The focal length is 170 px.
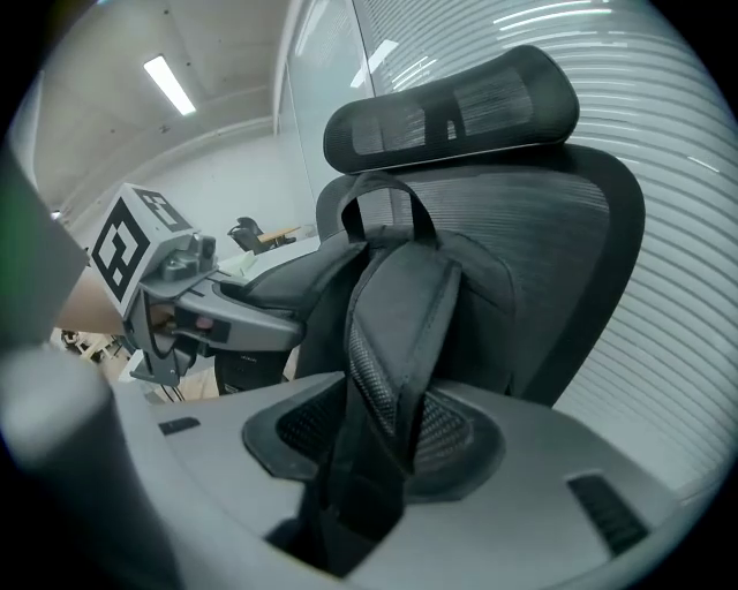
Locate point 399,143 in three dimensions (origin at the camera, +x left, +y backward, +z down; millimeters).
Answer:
(-43, -222, -232)

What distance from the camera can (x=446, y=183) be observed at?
0.208 meters

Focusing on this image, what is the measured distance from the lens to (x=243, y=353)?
122mm

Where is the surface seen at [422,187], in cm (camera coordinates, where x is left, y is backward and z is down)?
(-7.6, -23.3, -15.6)

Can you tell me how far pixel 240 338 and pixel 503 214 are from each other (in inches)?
11.84

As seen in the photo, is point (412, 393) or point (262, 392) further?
point (412, 393)

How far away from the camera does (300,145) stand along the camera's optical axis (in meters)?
1.111

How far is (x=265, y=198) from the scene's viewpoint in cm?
295.1

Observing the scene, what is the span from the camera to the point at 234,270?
76.6 cm

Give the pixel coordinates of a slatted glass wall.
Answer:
(680, 150)

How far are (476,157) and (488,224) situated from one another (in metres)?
0.088

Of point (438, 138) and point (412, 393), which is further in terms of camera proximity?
point (438, 138)

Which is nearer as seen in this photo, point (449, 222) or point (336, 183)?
point (449, 222)

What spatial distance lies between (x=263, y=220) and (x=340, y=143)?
3802 millimetres

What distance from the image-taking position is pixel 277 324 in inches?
4.91

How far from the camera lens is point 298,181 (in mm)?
2228

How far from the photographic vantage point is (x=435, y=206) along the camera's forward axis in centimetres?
23.1

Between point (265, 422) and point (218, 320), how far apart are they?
96mm
